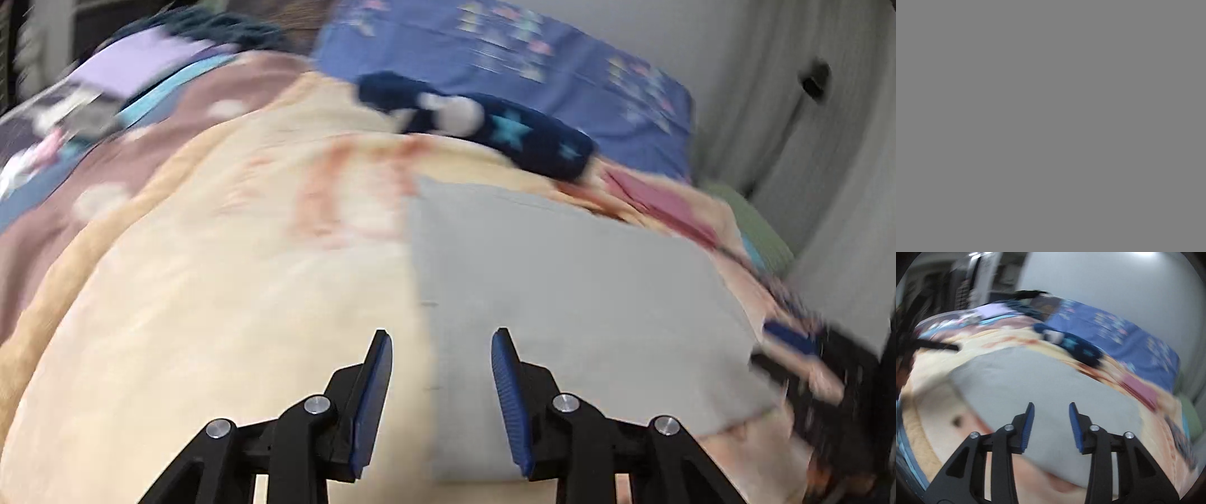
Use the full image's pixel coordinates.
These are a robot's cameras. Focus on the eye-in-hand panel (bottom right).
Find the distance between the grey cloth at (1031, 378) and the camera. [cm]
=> Approx. 28.6 cm
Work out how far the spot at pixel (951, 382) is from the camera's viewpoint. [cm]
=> Approx. 19.0 cm
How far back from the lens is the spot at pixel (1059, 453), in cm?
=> Approx. 15.2 cm
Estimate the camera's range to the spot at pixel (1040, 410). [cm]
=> Approx. 21.5 cm
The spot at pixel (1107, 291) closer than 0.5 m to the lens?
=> No
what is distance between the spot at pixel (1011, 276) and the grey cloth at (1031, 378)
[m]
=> Approx. 4.076 m
